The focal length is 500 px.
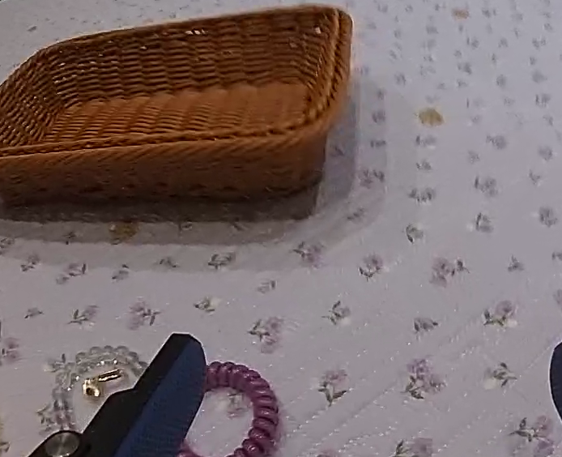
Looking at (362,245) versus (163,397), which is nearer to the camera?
(163,397)

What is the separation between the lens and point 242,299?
243 mm

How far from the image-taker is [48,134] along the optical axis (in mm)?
386

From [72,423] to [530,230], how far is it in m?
0.251

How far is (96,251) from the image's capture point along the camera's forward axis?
0.288 meters

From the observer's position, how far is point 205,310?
9.55 inches

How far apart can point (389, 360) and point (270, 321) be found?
0.194 feet

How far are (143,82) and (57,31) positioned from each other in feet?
1.141

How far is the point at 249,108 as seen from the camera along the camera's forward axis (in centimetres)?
36.0

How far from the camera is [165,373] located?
0.100m

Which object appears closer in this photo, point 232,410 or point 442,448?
point 442,448

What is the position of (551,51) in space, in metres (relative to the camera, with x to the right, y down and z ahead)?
(0.265, -0.179, 0.420)

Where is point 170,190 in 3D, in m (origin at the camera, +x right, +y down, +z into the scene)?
(-0.068, -0.023, 0.298)

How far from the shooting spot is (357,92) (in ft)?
1.258

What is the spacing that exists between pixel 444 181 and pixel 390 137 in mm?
60

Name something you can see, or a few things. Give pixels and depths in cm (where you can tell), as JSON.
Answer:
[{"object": "brown wicker basket", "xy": [165, 106], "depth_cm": 37.6}, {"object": "purple coil hair tie", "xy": [230, 425]}, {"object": "clear bead bracelet", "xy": [95, 372]}]

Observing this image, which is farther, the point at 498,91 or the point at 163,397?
the point at 498,91

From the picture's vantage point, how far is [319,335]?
21.9 cm
